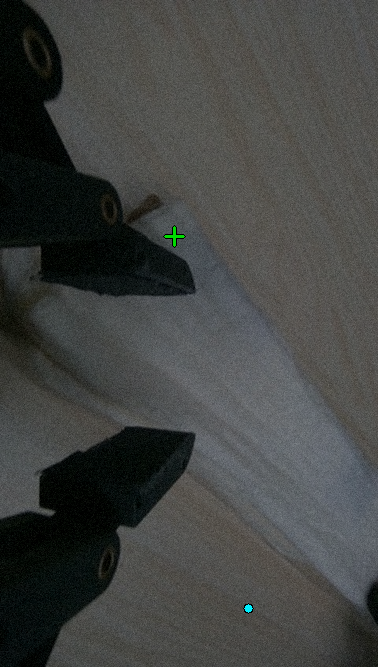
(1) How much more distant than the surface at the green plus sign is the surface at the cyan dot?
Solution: Around 6 centimeters
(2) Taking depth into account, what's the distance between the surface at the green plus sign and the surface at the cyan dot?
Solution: Around 20 centimeters
